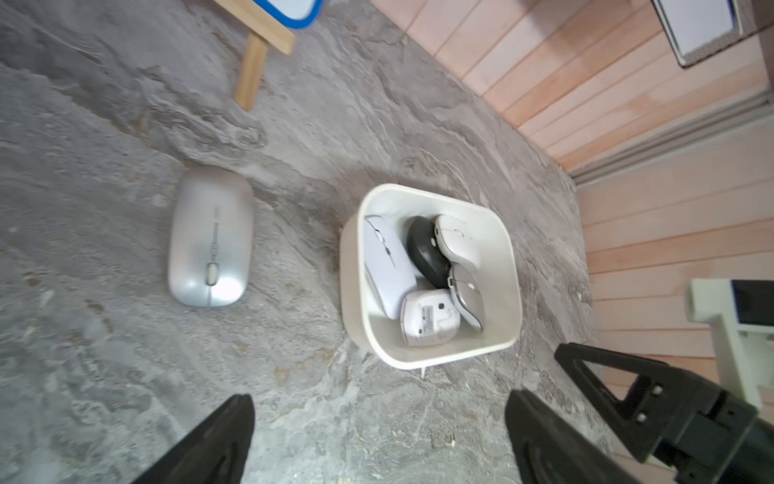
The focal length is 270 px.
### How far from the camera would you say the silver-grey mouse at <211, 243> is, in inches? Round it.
about 8in

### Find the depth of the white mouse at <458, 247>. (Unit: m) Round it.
about 0.33m

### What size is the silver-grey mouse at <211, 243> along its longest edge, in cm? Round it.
about 11cm

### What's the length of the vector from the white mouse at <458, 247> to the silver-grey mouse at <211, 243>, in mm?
about 253mm

